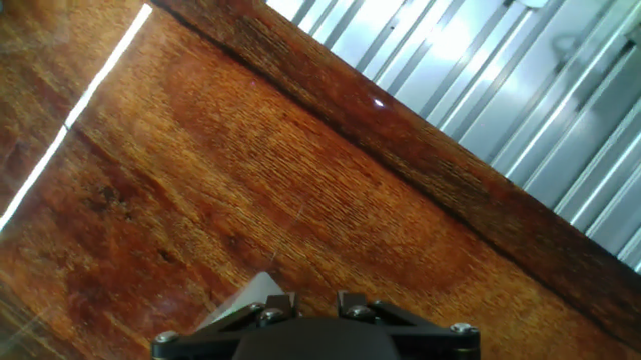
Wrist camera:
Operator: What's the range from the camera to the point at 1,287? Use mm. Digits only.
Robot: 390
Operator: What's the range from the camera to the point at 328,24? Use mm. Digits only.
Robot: 384
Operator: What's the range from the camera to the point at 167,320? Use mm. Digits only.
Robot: 390
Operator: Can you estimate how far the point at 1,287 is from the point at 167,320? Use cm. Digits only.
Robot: 14.7
